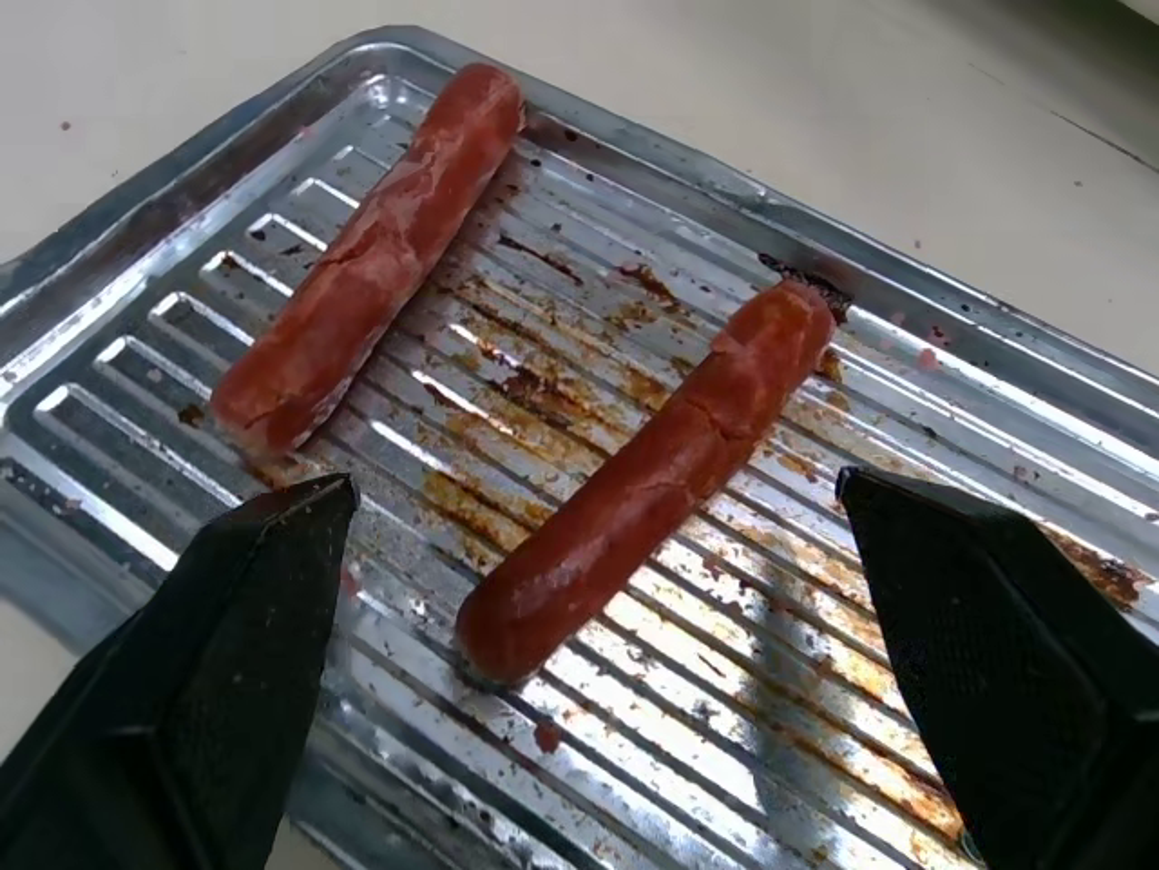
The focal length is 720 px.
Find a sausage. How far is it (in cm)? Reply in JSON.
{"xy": [652, 477], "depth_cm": 11.4}
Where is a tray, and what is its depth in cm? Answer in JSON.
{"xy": [162, 180], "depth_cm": 14.5}
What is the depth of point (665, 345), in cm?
14.2
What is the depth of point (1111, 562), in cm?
12.7
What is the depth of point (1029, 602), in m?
0.06
